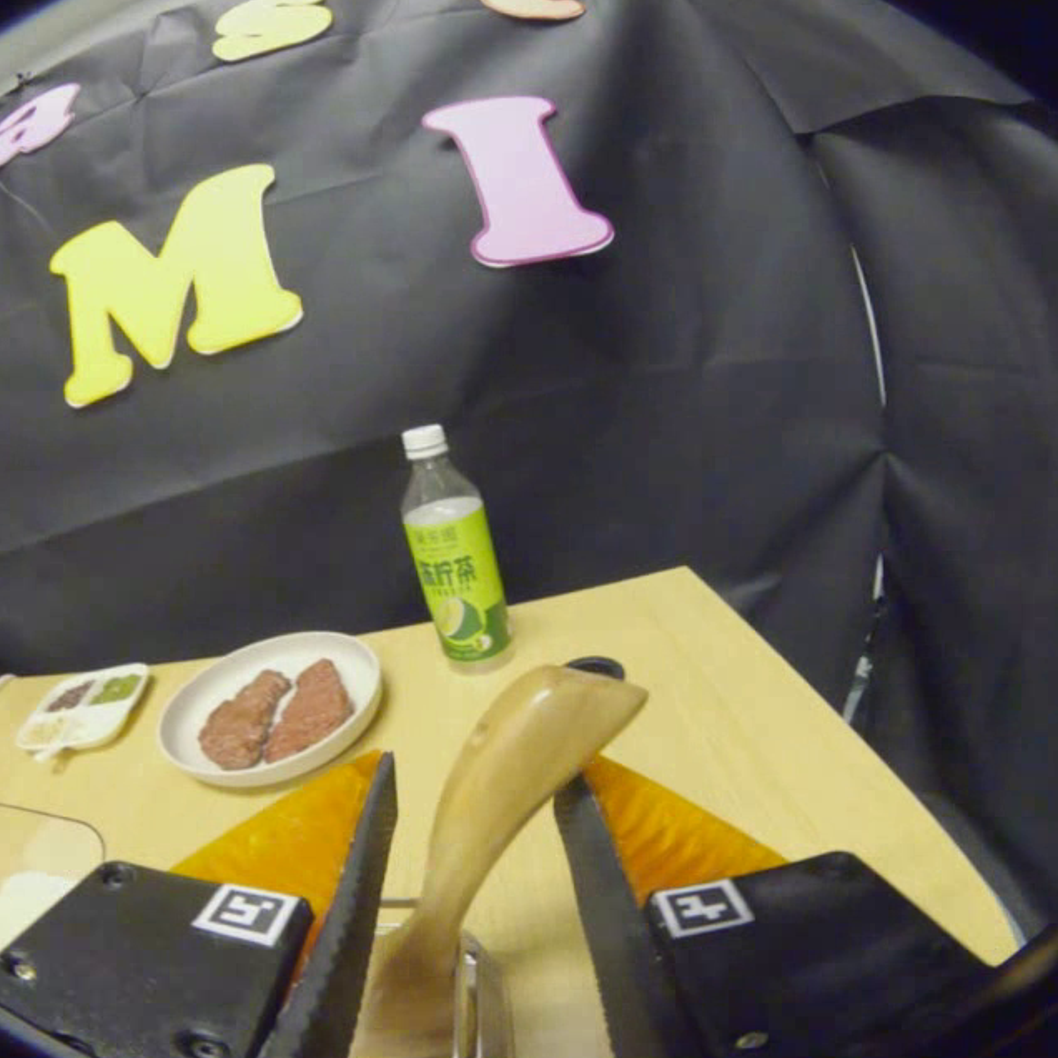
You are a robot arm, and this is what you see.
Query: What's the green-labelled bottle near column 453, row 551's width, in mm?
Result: 58 mm
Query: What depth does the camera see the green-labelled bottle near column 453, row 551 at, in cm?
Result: 36.7 cm
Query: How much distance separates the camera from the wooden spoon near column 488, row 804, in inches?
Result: 4.0 in
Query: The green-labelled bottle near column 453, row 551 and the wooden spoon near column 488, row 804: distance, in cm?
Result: 27.3 cm
